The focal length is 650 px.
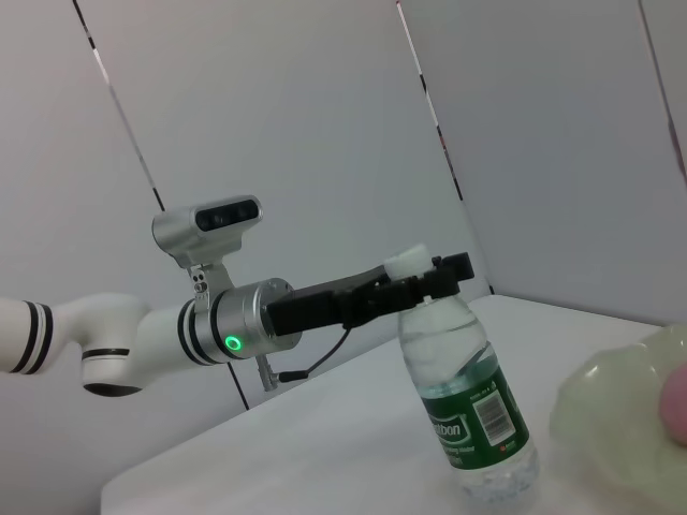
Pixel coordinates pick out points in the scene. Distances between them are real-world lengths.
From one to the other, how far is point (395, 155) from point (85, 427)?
547 mm

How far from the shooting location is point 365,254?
92.8 centimetres

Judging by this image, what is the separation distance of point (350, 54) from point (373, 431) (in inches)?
20.06

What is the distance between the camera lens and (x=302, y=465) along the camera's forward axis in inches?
26.72

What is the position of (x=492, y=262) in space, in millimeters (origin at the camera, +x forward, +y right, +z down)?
(964, 209, 5)

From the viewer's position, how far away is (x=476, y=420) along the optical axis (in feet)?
1.45

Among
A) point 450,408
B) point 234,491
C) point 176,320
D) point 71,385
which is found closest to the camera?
point 450,408

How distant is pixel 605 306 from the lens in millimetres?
774

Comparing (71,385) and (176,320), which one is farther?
(71,385)

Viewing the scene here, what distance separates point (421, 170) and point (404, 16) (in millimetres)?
214

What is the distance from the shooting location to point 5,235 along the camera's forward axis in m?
0.76

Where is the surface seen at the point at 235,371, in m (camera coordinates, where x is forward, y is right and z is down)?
(0.885, -0.157, 0.154)

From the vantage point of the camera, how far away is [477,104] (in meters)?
0.84

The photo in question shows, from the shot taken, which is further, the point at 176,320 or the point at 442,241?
the point at 442,241

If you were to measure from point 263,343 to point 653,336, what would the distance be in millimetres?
329

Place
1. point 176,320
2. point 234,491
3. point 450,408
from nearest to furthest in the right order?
point 450,408 → point 176,320 → point 234,491

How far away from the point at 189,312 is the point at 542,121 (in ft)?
1.49

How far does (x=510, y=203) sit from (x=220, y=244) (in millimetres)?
471

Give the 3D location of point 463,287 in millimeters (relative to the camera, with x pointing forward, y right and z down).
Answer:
(989, 171, 43)

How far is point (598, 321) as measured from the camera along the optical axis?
767 mm

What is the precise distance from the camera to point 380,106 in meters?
0.92

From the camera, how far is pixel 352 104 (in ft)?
2.96

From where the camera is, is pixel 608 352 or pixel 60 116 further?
pixel 60 116
